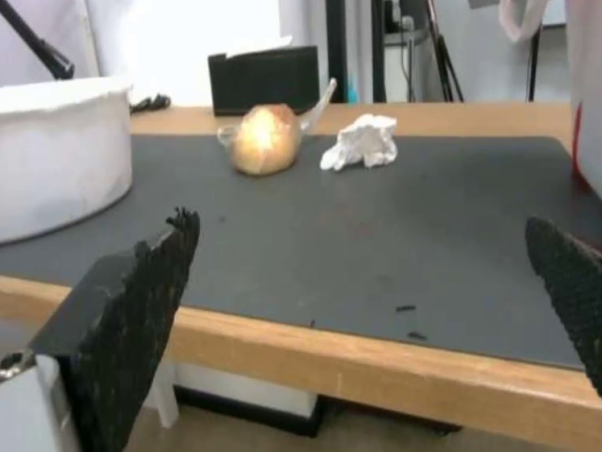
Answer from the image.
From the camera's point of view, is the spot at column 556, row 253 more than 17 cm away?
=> no
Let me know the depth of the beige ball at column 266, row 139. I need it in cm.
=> 46.9 cm
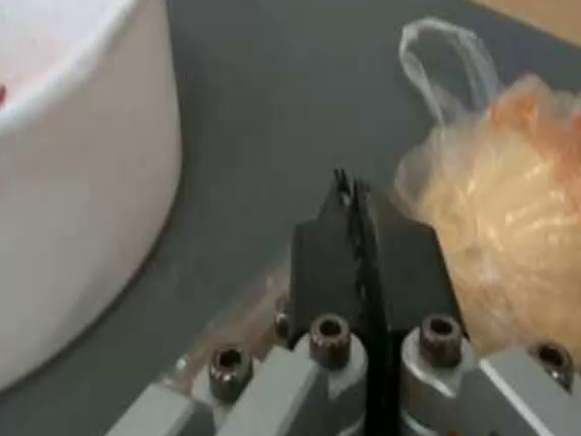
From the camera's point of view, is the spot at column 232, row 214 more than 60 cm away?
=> no
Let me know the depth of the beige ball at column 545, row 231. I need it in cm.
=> 14.7 cm
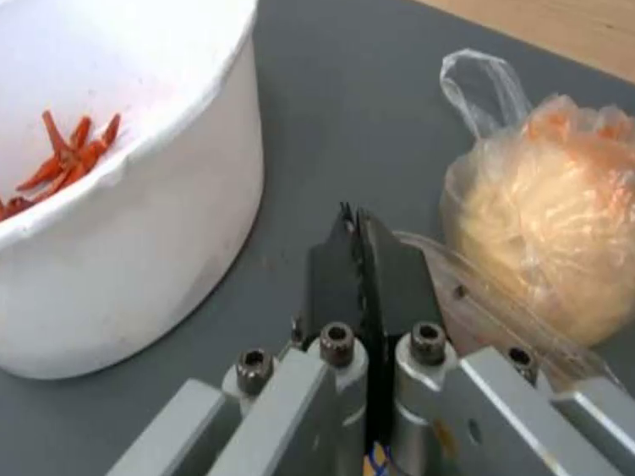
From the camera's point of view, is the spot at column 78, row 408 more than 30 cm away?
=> no
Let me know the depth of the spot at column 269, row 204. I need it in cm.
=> 26.2 cm
